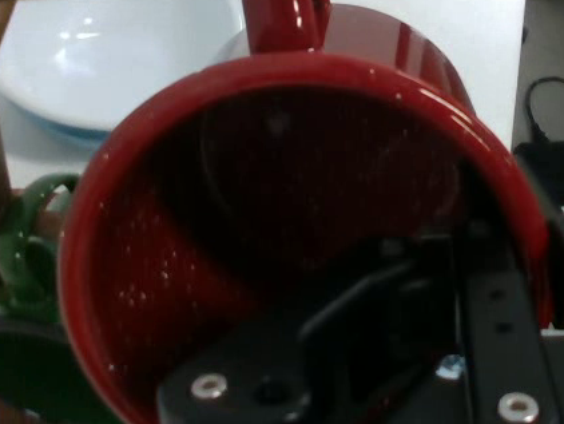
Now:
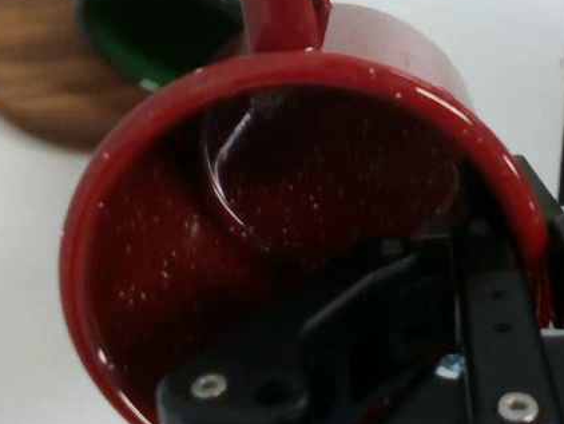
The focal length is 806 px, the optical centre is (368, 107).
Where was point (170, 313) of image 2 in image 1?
moved
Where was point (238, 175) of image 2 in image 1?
moved
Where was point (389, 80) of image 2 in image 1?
moved
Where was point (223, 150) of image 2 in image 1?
moved
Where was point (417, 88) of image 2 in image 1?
moved
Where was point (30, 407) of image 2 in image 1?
out of view
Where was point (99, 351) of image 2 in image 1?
moved
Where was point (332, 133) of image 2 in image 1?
moved
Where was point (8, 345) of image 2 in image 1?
out of view
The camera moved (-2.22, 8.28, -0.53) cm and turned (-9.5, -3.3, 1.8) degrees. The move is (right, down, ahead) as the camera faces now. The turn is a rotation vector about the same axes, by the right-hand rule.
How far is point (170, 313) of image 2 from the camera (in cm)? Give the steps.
Same point in image 1: it moved, so can't triangulate
Estimated depth ≈ 18.3 cm
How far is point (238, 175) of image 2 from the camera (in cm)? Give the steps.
Same point in image 1: it moved, so can't triangulate
Estimated depth ≈ 21.1 cm
